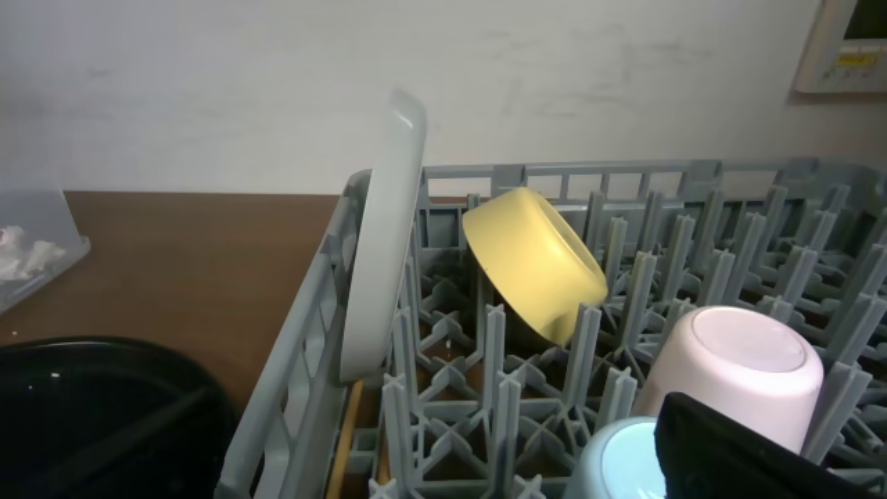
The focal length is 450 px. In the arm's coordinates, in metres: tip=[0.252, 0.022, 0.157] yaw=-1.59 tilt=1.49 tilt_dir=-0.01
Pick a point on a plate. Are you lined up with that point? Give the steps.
Plate: at (388, 237)
Spot straight below the gripper: below the image
Offset right in the image ≈ -0.025 m
Offset up in the image ≈ 0.126 m
Image right, in the arm's axes = (cos(yaw), sin(yaw)) = (cos(-1.59), sin(-1.59)) = (-0.019, -1.000)
Image up, in the arm's axes = (-sin(yaw), cos(yaw)) = (1.000, -0.019)
Move = offset right × image right + offset up × image up = -0.025 × (-0.019, -1.000) + 0.126 × (1.000, -0.019) = (0.126, 0.023) m
Goal = tip + move = (0.252, 0.022) + (0.126, 0.023) = (0.378, 0.045) m
Distance to move = √(0.126² + 0.023²) = 0.128 m
Lined up (within 0.02 m)? 0.128 ≥ 0.02, so no
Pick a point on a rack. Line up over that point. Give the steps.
Rack: at (300, 415)
Spot straight below the gripper: below the image
Offset right in the image ≈ -0.075 m
Offset up in the image ≈ 0.092 m
Image right, in the arm's axes = (cos(yaw), sin(yaw)) = (cos(-1.59), sin(-1.59)) = (-0.019, -1.000)
Image up, in the arm's axes = (-sin(yaw), cos(yaw)) = (1.000, -0.019)
Move = offset right × image right + offset up × image up = -0.075 × (-0.019, -1.000) + 0.092 × (1.000, -0.019) = (0.093, 0.073) m
Goal = tip + move = (0.252, 0.022) + (0.093, 0.073) = (0.345, 0.095) m
Distance to move = √(0.093² + 0.073²) = 0.118 m
Already lined up (within 0.02 m)? 0.118 ≥ 0.02, so no
